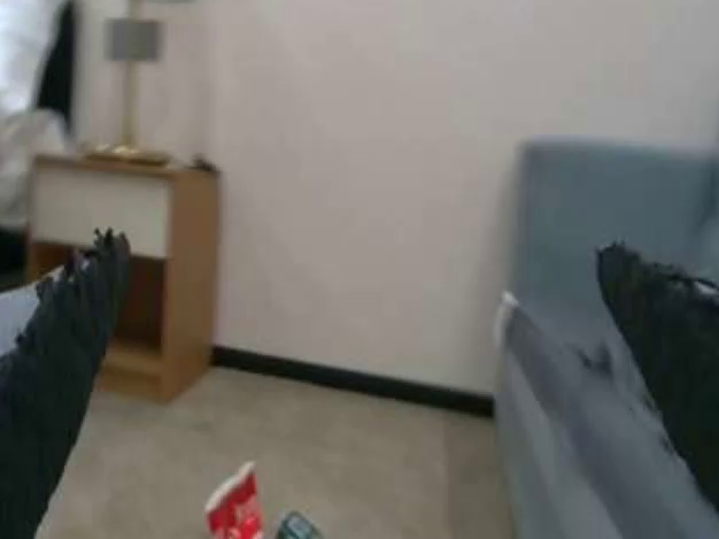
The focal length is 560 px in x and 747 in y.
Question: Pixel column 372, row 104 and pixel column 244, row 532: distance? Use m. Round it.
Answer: 1.0m

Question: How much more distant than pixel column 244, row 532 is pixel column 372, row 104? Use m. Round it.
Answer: 0.7m

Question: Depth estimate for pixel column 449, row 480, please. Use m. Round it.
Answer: 1.2m

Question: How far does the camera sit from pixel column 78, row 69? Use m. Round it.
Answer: 1.7m

